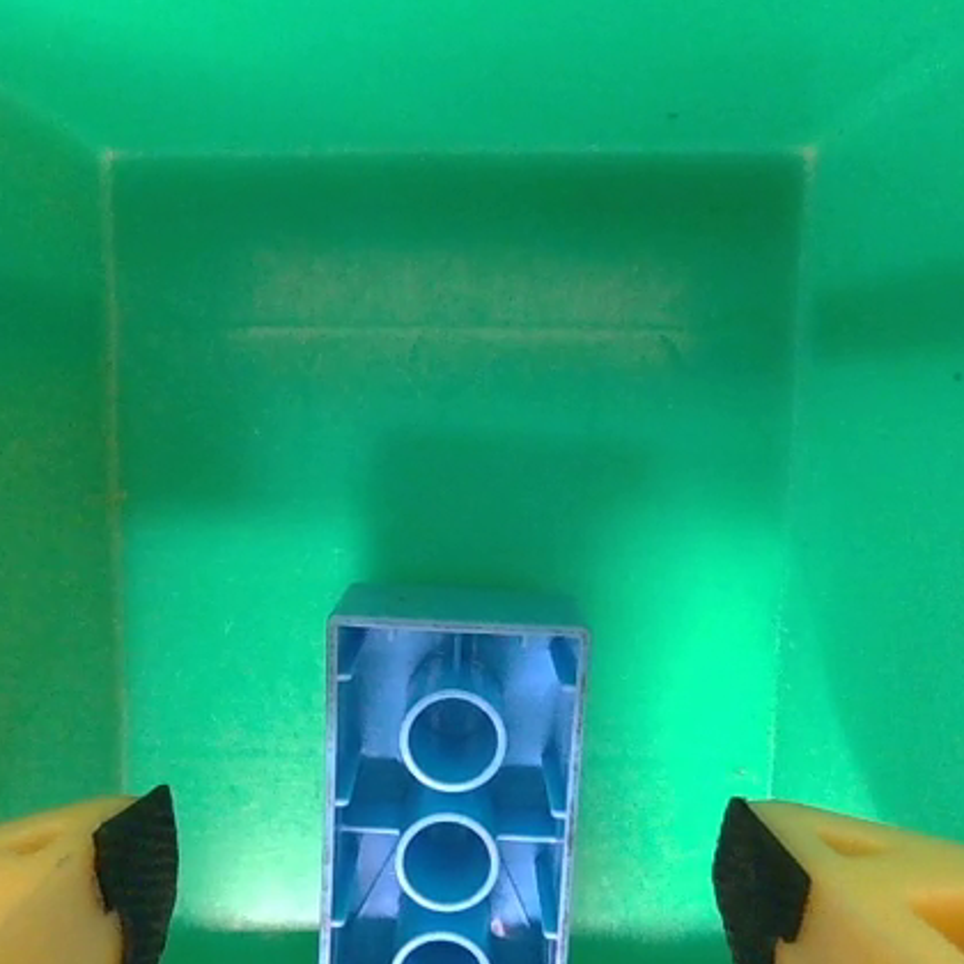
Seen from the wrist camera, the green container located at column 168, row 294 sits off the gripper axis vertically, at 4.1 cm up.
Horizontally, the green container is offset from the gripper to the left.
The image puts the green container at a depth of 13.5 cm.
